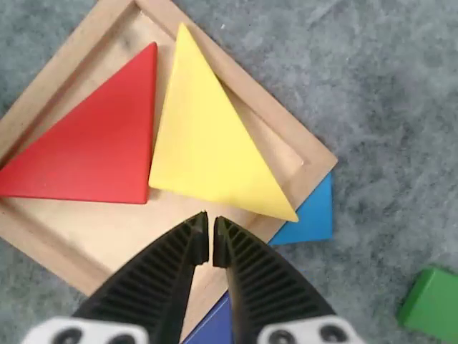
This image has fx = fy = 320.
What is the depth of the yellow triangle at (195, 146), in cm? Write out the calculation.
True span: about 4.7 cm
Edge pixels: (149, 174), (241, 120)
Span in pixels = sqrt((241 - 149)^2 + (174 - 120)^2) = 107 px
Distance from the camera = focal length * true span / span in pixels = 320 * 4.7 / 107 = 14.1 cm
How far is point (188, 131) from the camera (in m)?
0.14
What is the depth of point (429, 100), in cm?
16.3
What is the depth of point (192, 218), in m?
0.12
